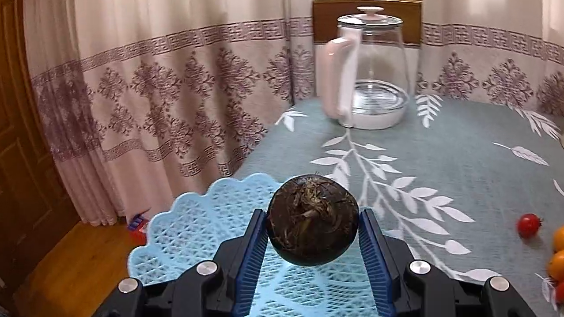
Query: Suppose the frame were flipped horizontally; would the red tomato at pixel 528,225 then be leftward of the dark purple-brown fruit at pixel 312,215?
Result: yes
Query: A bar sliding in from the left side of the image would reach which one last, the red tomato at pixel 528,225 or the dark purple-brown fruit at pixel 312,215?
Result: the red tomato
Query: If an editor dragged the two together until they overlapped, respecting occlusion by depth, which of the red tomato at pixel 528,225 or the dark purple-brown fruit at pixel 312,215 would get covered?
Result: the red tomato
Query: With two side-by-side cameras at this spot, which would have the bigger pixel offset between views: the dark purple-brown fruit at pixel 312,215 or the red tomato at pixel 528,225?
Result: the dark purple-brown fruit
